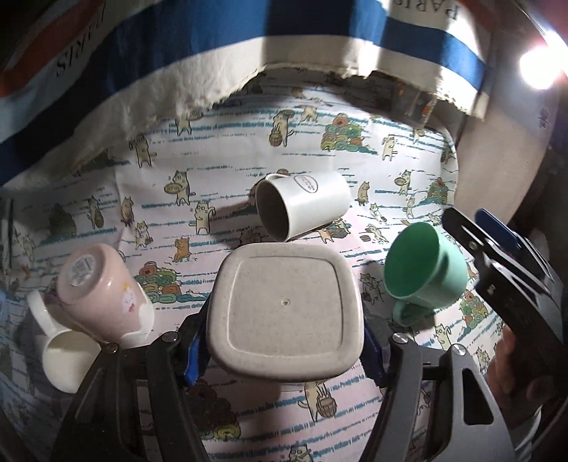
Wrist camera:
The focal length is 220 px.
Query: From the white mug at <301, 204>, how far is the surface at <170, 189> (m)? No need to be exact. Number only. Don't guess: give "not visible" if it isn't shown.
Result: 0.19
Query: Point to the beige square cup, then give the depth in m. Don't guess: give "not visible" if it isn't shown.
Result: <285, 312>, 0.08 m
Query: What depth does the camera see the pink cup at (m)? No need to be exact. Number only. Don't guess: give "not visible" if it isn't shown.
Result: 0.12
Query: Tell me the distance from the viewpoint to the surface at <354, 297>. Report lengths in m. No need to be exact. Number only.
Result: 0.09
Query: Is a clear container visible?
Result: no
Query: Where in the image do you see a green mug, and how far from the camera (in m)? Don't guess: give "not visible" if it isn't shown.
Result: <424, 264>, 0.21 m
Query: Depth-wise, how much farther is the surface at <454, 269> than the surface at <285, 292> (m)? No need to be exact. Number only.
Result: 0.09
